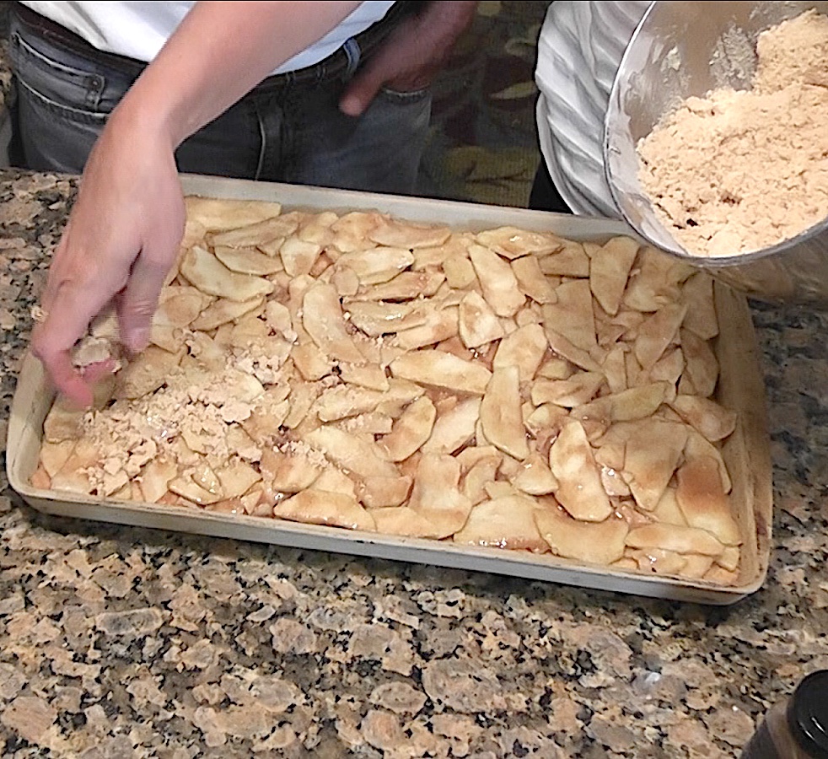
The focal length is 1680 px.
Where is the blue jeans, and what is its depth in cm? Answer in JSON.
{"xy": [239, 135], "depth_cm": 134.3}
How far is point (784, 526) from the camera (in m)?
1.092
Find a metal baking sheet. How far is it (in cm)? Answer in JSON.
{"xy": [419, 548], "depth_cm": 100.5}
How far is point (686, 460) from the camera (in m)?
1.085
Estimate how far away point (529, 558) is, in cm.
99.9
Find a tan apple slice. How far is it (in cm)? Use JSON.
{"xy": [325, 510], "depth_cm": 103.0}
